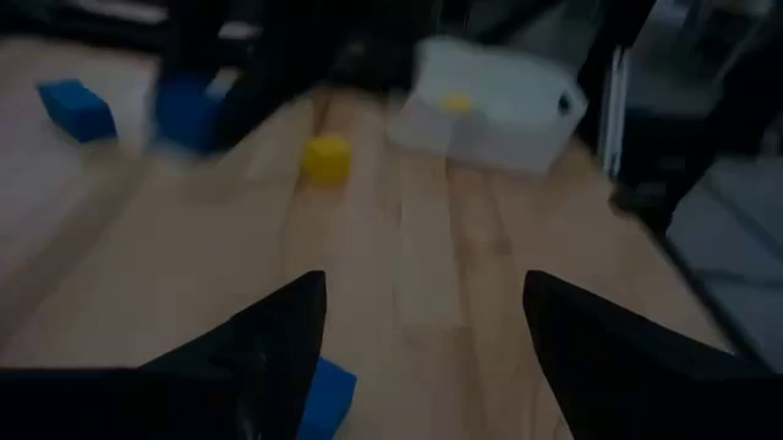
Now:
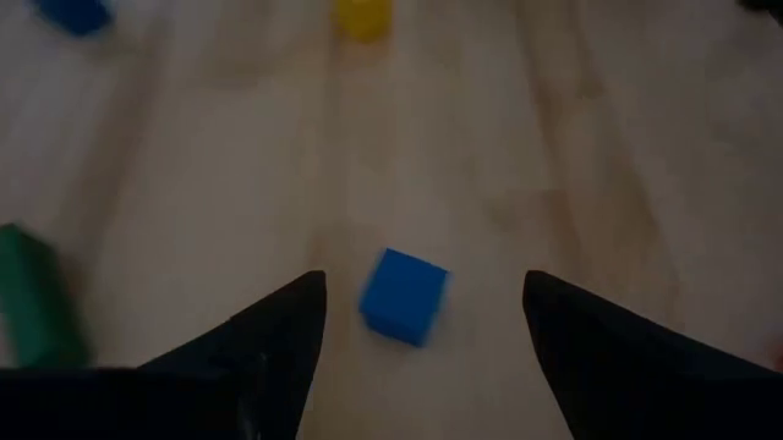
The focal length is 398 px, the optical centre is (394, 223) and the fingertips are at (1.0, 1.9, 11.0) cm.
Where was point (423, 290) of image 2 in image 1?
[336, 391]
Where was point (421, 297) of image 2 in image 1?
[334, 397]
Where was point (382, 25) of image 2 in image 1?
[341, 177]
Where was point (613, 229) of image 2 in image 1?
[508, 365]
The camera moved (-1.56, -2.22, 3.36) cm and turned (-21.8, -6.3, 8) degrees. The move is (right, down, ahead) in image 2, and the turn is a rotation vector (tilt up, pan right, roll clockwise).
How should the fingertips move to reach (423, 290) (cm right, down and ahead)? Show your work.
Match in image 1: (336, 391)
Lens distortion: small
Corrected for the turn = (336, 391) rotated by (21.8, 6.3, -8) degrees = (395, 233)
Disparity in y = 233 - 290 = -57 px
Pixels from centre = 233 - 223 = 10 px
Depth = (focal length × move down - pixels from centre × move ahead) / disparity = (398 × (-2.22) - 10 × 3.36) / (-57) = (-883.56 - 33.6) / (-57) = -917.16 / (-57) = 16.1 cm
Right of the camera = (x - centre x) × depth / focal length = (423 - 394) × 16.1 / 398 = 1.2 cm
Down from the camera = (y - centre y) × depth / focal length = (290 - 223) × 16.1 / 398 = 2.7 cm
Offset = (right, down, depth) - fingertips = (1.2, 2.7, 16.1) - (1.0, 1.9, 11.0) = (0.2, 0.8, 5.1) cm
Between the fingers? no
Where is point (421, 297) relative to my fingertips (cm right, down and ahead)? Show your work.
Match in image 1: (334, 397)
Lens distortion: small
Corrected for the turn = (334, 397) rotated by (21.8, 6.3, -8) degrees = (394, 238)
Disparity in y = 238 - 297 = -59 px
Pixels from centre = 238 - 223 = 15 px
Depth = (focal length × move down - pixels from centre × move ahead) / disparity = (398 × (-2.22) - 15 × 3.36) / (-59) = (-883.56 - 50.4) / (-59) = -933.96 / (-59) = 15.8 cm
Right of the camera = (x - centre x) × depth / focal length = (421 - 394) × 15.8 / 398 = 1.1 cm
Down from the camera = (y - centre y) × depth / focal length = (297 - 223) × 15.8 / 398 = 2.9 cm
Offset = (right, down, depth) - fingertips = (1.1, 2.9, 15.8) - (1.0, 1.9, 11.0) = (0.1, 1.0, 4.8) cm
Between the fingers? no
